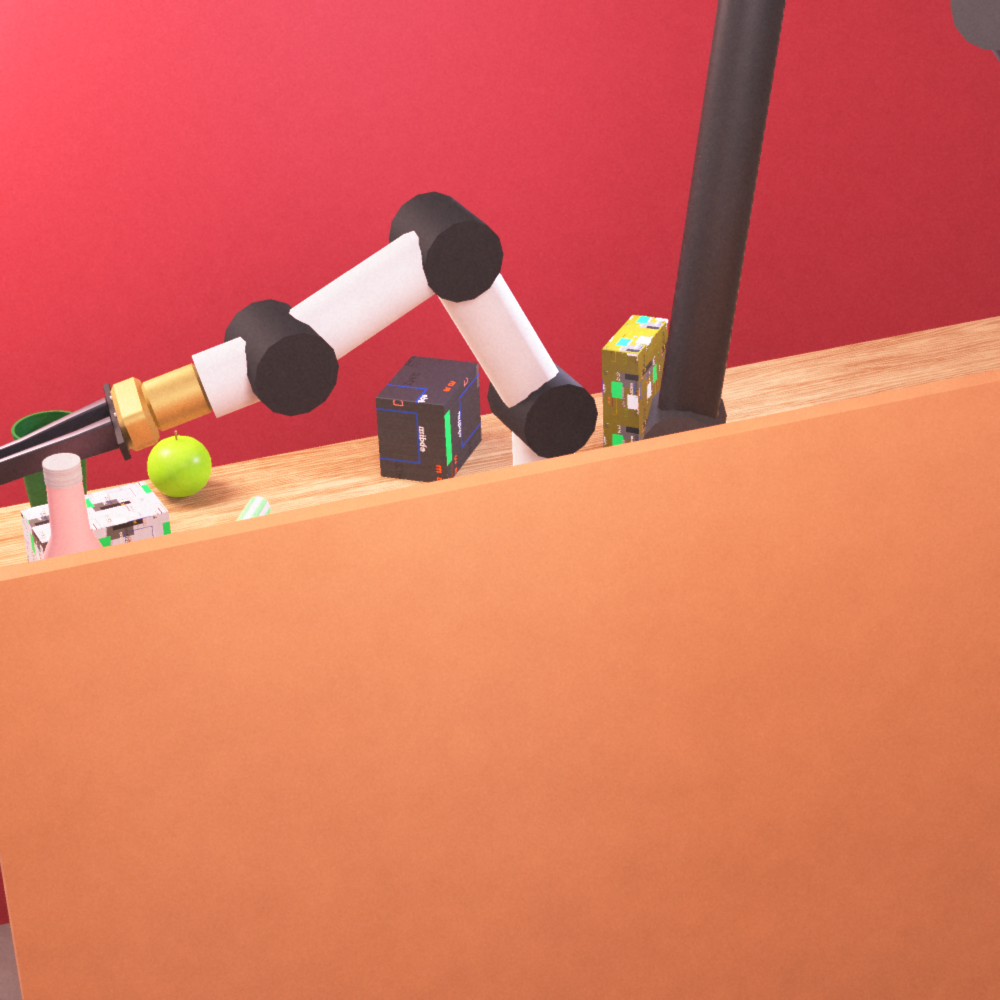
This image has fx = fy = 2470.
The box near (429,419) is how far from the camera? In cm, please.
Answer:
Relative to the camera, the box near (429,419) sits at a depth of 253 cm.
Between the point at (476,555) and the point at (210,426), which is further from where the shot was taken?
Answer:
Of the point at (210,426) and the point at (476,555), the one with the larger depth is the point at (210,426).
What's the length of the vector from the point at (0,341) to the box near (429,419)? In cm, please.
Answer:
A string stretched from the point at (0,341) to the box near (429,419) would measure 61 cm.
farther from camera: the point at (302,392) than the point at (702,62)?
Answer:
no
I'd like the distance from the camera to the point at (714,388). In cm, please.
Answer:
The depth at the point at (714,388) is 219 cm.
At what distance from the camera does the point at (565,448) appear? In cm, please.
Answer:
In camera coordinates, the point at (565,448) has a depth of 230 cm.
What's the camera depth reading for the point at (0,341)? In cm, please.
Answer:
As far as I can tell, the point at (0,341) is 286 cm from the camera.
